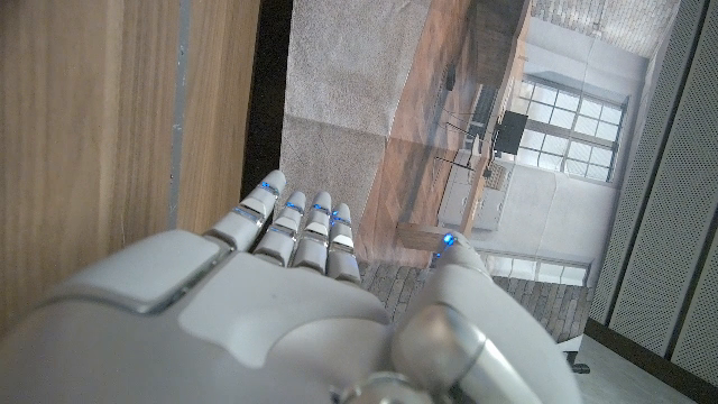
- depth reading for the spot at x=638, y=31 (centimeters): 52.7
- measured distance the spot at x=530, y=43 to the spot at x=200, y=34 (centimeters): 57.6
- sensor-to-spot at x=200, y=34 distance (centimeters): 25.3
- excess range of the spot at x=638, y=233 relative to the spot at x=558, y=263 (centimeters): 47.9
